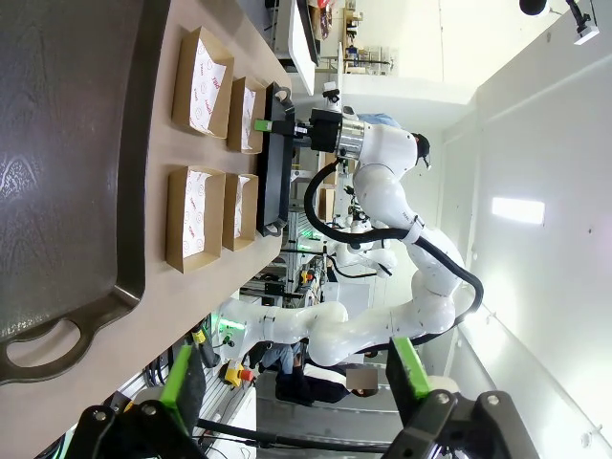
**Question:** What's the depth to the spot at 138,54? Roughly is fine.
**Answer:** 0.31 metres

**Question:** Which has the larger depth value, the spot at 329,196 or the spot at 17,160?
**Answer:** the spot at 329,196

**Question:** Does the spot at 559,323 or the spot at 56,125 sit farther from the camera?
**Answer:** the spot at 559,323

